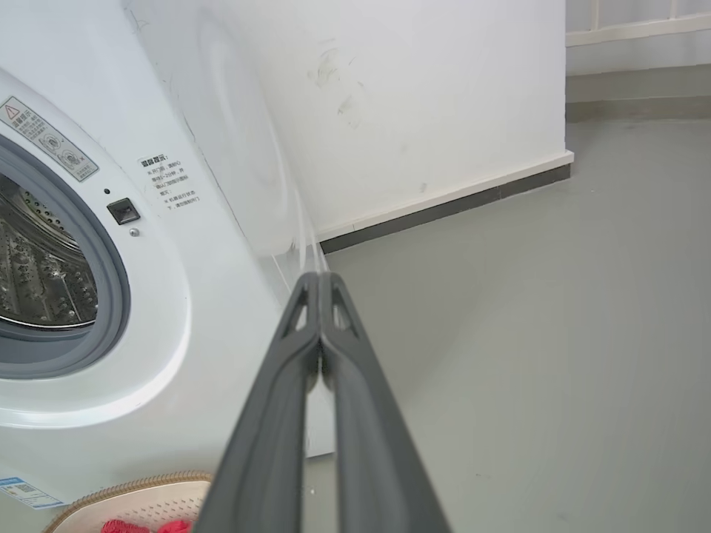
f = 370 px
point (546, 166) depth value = 38.4 inches
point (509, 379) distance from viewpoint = 24.2 inches
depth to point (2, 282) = 22.7 inches
